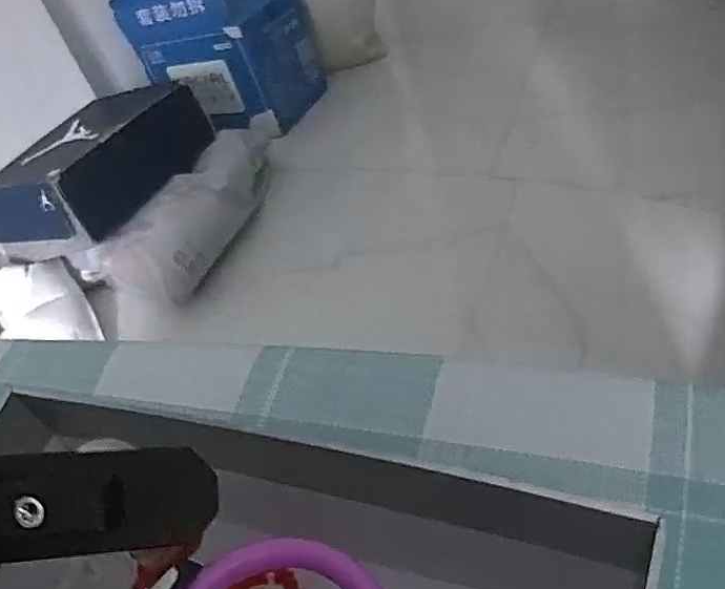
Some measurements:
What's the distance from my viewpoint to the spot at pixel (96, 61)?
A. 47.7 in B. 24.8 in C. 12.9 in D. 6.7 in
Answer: A. 47.7 in
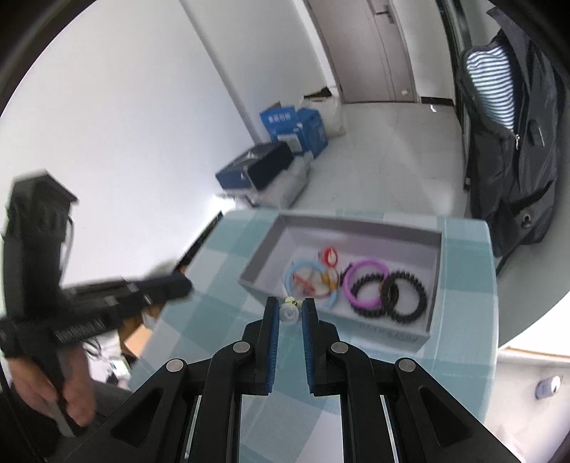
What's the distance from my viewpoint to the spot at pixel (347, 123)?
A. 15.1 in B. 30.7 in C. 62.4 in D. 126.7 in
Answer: C. 62.4 in
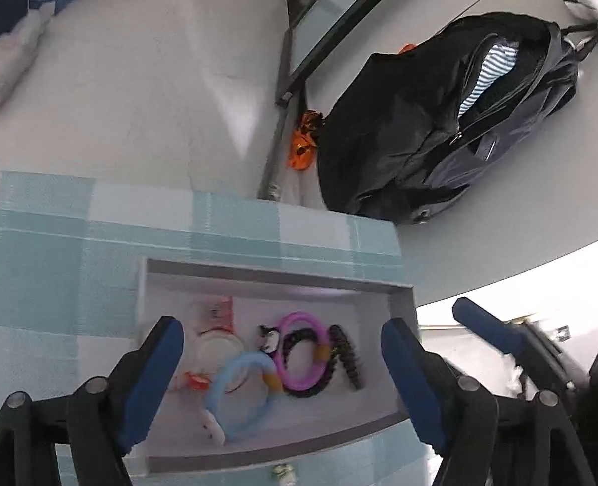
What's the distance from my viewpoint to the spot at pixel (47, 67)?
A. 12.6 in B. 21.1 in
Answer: B. 21.1 in
